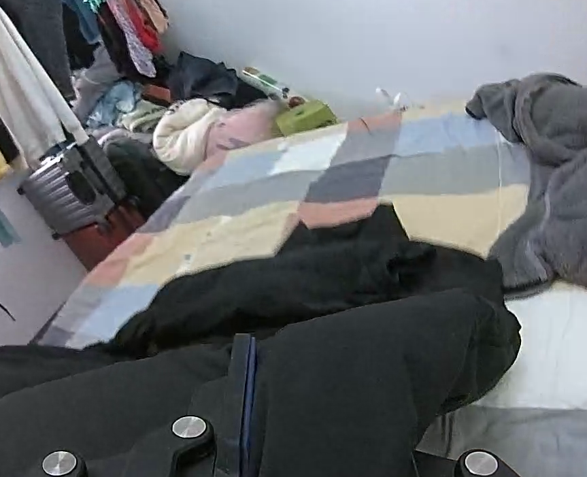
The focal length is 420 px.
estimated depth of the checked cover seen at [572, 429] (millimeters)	317
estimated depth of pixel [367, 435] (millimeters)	82
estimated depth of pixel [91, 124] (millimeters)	2098
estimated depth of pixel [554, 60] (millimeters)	1490
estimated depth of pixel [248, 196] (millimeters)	1062
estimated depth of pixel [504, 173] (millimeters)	691
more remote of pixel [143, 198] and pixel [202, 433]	pixel [143, 198]
